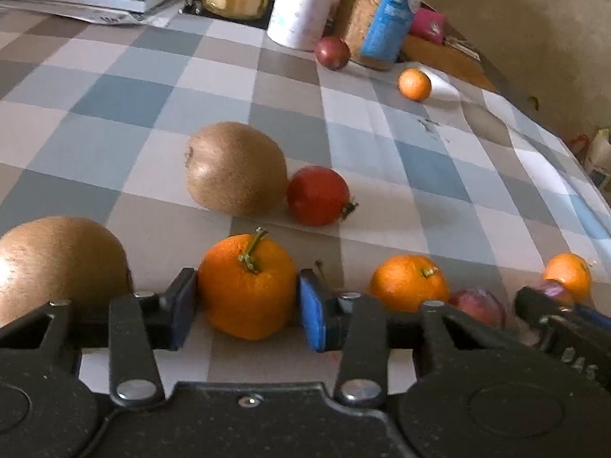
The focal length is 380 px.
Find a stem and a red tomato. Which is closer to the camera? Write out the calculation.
Stem: pixel (251, 255), depth: about 14.3 cm
Red tomato: pixel (318, 195), depth: about 20.3 cm
Compare the depths: 14.3 < 20.3
Closer: stem
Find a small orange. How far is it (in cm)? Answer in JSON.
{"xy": [415, 84], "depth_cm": 38.1}
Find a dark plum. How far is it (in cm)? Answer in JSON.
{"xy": [333, 53], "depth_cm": 37.9}
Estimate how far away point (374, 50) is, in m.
0.410
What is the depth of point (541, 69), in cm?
140.8
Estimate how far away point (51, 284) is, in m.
0.108
